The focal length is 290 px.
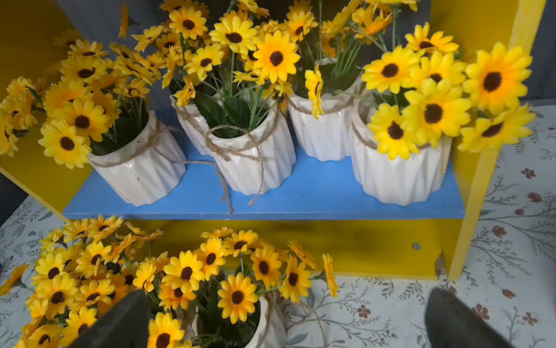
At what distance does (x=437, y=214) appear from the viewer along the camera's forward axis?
0.904 feet

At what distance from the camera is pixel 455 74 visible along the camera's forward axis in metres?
0.17

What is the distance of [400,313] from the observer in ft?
1.19

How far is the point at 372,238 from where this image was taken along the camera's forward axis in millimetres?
413

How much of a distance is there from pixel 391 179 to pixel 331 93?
0.10 metres

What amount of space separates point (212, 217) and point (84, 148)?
0.492 ft

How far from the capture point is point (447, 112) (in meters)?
0.16

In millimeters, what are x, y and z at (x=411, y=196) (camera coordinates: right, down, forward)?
(125, 18, 271)

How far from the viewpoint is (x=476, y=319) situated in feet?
0.25

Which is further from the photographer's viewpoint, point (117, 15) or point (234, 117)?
point (117, 15)

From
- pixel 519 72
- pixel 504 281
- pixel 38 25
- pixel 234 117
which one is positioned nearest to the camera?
pixel 519 72

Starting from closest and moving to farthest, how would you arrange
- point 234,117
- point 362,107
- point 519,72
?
point 519,72, point 362,107, point 234,117

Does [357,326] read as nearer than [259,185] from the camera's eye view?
No

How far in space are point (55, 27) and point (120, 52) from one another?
179 mm

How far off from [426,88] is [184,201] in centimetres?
30.1

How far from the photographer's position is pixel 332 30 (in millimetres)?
238

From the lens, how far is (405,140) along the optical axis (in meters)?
0.20

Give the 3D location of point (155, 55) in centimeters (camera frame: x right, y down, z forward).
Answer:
(-13.0, -12.0, 31.1)

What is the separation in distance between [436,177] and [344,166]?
0.329 feet

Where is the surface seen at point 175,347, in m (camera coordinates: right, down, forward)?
(-0.079, 0.124, 0.249)

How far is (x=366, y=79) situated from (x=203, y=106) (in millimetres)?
178

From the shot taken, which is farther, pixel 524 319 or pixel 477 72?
pixel 524 319

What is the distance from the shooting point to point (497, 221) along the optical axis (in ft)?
1.27
